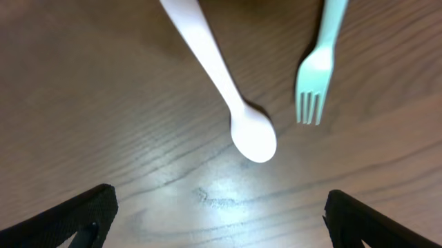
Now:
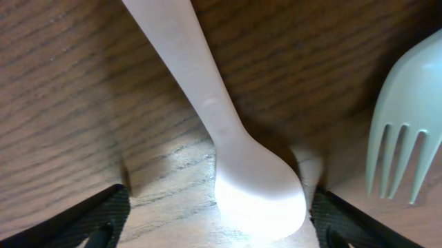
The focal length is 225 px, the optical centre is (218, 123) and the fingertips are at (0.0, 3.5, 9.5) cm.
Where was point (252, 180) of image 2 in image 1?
[249, 124]
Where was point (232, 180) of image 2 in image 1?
[240, 125]
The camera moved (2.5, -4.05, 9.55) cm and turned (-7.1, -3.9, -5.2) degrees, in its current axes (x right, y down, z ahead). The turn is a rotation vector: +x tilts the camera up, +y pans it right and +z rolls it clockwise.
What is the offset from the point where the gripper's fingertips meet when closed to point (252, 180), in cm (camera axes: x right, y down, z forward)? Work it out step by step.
Same point in image 1: (249, 124)
Lens distortion: small
Without the rotation = (249, 124) rotated by (7.1, 3.9, 5.2) degrees = (266, 99)
Parallax in y = 99 - 180 = -81 px
Pixels from centre = 99 - 123 = -24 px
Depth = (focal length * move down - pixels from centre * move ahead) / parallax = (225 * (-4.05) - (-24) * 9.55) / (-81) = (-911.25 - (-229.2)) / (-81) = -682.05 / (-81) = 8.4 cm
Right of the camera = (x - centre x) * depth / focal length = (252 - 218) * 8.4 / 225 = 1.3 cm
Down from the camera = (y - centre y) * depth / focal length = (180 - 123) * 8.4 / 225 = 2.1 cm
From the fingertips = (right, down, depth) - fingertips = (1.3, 2.1, 8.4) - (0.0, 3.5, 9.5) = (1.3, -1.4, -1.1) cm
Is that point where the fingertips would close? maybe
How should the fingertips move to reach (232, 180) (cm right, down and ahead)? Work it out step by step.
Same point in image 1: (240, 125)
Lens distortion: small
Without the rotation = (240, 125) rotated by (7.1, 3.9, 5.2) degrees = (257, 100)
Parallax in y = 100 - 180 = -80 px
Pixels from centre = 100 - 123 = -23 px
Depth = (focal length * move down - pixels from centre * move ahead) / parallax = (225 * (-4.05) - (-23) * 9.55) / (-80) = (-911.25 - (-219.65)) / (-80) = -691.6 / (-80) = 8.6 cm
Right of the camera = (x - centre x) * depth / focal length = (232 - 218) * 8.6 / 225 = 0.5 cm
Down from the camera = (y - centre y) * depth / focal length = (180 - 123) * 8.6 / 225 = 2.2 cm
From the fingertips = (right, down, depth) - fingertips = (0.5, 2.2, 8.6) - (0.0, 3.5, 9.5) = (0.5, -1.3, -0.9) cm
Is that point where the fingertips would close? maybe
